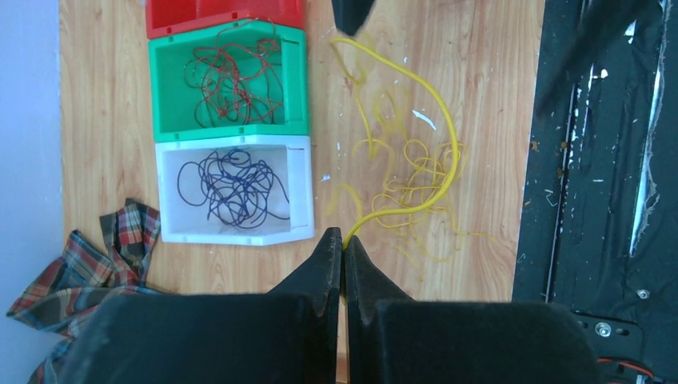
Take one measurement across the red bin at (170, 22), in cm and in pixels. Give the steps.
True span ≈ 18.5 cm
Edge pixels: (146, 19), (303, 19)
Apparent span = 303 − 146 = 157 px
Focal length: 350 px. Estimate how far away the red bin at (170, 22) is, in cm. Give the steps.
Depth = focal length × true span / apparent span = 350 × 18.5 / 157 = 41.2 cm
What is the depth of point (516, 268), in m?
0.376
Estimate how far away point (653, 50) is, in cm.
32.1
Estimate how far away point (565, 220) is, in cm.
35.7
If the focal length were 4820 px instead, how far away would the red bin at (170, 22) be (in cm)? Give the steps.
Depth = focal length × true span / apparent span = 4820 × 18.5 / 157 = 568.0 cm
